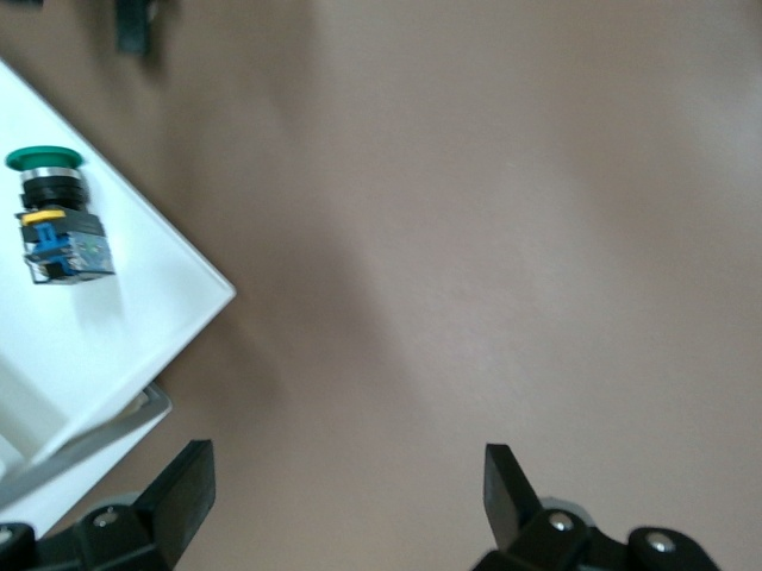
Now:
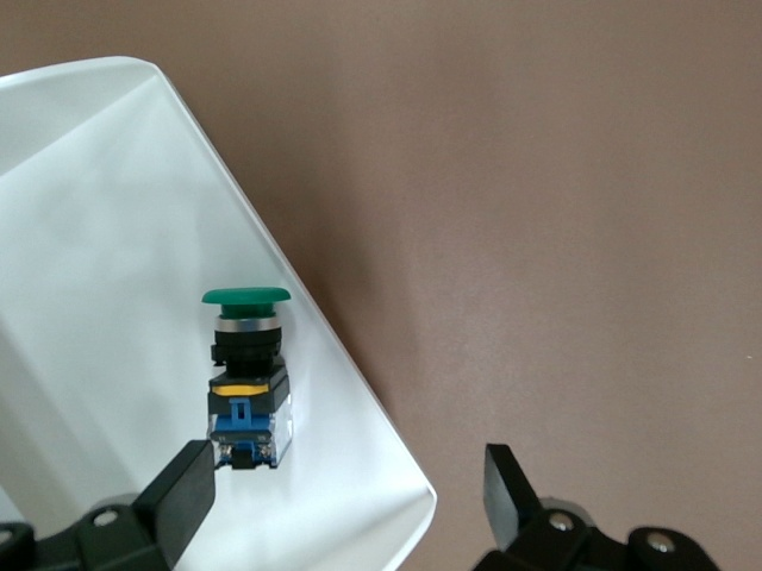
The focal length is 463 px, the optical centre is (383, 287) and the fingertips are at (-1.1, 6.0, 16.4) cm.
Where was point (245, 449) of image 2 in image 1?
[56, 262]
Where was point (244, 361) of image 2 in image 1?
[46, 199]
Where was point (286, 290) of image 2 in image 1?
[76, 153]
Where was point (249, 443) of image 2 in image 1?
[59, 258]
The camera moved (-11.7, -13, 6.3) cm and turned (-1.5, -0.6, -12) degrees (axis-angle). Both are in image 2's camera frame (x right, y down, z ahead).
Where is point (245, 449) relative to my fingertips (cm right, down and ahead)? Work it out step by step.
In image 1: (56, 262)
Lens distortion: small
Corrected for the turn = (56, 262) rotated by (1.5, 0.6, 12) degrees = (76, 183)
Shift in y = 183 - 449 = -266 px
Pixels from centre = 183 - 287 = -104 px
Depth = (focal length * move down - pixels from centre * move ahead) / shift = (463 * (-13) - (-104) * 6.3) / (-266) = (-6019 - (-655.2)) / (-266) = -5363.8 / (-266) = 20.2 cm
Right of the camera = (x - centre x) * depth / focal length = (245 - 383) * 20.2 / 463 = -6.0 cm
Down from the camera = (y - centre y) * depth / focal length = (449 - 287) * 20.2 / 463 = 7.1 cm
From the fingertips = (right, down, depth) - fingertips = (-6.0, 7.1, 20.2) - (-1.1, 6.0, 16.4) = (-4.9, 1.1, 3.8) cm
Is that point where the fingertips would close? no
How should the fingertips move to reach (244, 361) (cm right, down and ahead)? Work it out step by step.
In image 1: (46, 199)
Lens distortion: small
Corrected for the turn = (46, 199) rotated by (1.5, 0.6, 12) degrees = (78, 119)
Shift in y = 119 - 361 = -242 px
Pixels from centre = 119 - 287 = -168 px
Depth = (focal length * move down - pixels from centre * move ahead) / shift = (463 * (-13) - (-168) * 6.3) / (-242) = (-6019 - (-1058.4)) / (-242) = -4960.6 / (-242) = 20.5 cm
Right of the camera = (x - centre x) * depth / focal length = (244 - 383) * 20.5 / 463 = -6.2 cm
Down from the camera = (y - centre y) * depth / focal length = (361 - 287) * 20.5 / 463 = 3.3 cm
From the fingertips = (right, down, depth) - fingertips = (-6.2, 3.3, 20.5) - (-1.1, 6.0, 16.4) = (-5.1, -2.7, 4.1) cm
Is that point where the fingertips would close? no
